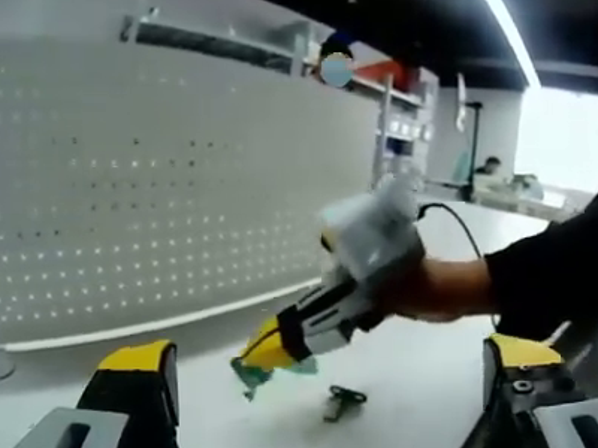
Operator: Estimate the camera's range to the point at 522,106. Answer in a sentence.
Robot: Measured from the camera, the point at 522,106 is 408.3 cm away.
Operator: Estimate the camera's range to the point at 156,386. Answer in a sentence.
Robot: Measured from the camera, the point at 156,386 is 8.0 cm away.
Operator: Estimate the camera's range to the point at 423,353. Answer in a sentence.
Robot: Measured from the camera, the point at 423,353 is 40.1 cm away.
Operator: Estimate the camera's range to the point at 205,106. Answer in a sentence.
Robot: Measured from the camera, the point at 205,106 is 37.9 cm away.
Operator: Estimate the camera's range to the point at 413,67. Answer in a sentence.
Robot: Measured from the camera, the point at 413,67 is 454.9 cm away.
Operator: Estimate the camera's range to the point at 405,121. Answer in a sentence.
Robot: Measured from the camera, the point at 405,121 is 423.0 cm away.
